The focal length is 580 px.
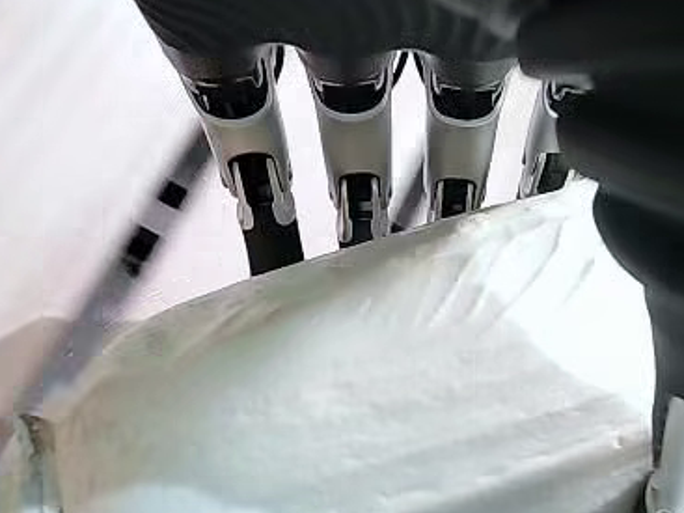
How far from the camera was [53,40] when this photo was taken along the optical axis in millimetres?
202

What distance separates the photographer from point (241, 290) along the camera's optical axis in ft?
0.398

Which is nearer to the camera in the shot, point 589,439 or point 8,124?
point 589,439

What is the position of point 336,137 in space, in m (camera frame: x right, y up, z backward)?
(-0.001, 0.027, -0.143)

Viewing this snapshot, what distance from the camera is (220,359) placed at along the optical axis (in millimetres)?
110

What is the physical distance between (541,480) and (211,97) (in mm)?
92

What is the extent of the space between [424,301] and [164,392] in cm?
5.0

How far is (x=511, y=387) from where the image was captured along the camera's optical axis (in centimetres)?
9.9

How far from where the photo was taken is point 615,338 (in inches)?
3.88

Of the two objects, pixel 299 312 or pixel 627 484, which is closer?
pixel 627 484

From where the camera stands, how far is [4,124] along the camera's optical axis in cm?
19.3

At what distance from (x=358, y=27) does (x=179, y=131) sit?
5.62 inches

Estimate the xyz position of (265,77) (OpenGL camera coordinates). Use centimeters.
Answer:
(-1.4, 3.3, -12.1)

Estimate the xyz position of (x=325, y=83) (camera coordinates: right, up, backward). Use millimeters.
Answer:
(-3, 32, -119)

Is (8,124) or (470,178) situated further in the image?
(8,124)

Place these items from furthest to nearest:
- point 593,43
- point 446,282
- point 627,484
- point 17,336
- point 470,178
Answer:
point 17,336, point 470,178, point 446,282, point 627,484, point 593,43

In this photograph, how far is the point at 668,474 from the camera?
0.069 meters

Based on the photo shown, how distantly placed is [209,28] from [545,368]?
7.3 centimetres

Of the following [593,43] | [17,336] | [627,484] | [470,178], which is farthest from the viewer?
[17,336]

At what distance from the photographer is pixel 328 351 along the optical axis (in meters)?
0.107

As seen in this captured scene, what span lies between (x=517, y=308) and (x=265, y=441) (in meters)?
0.051

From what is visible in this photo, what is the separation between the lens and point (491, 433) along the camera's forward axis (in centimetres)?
9.5
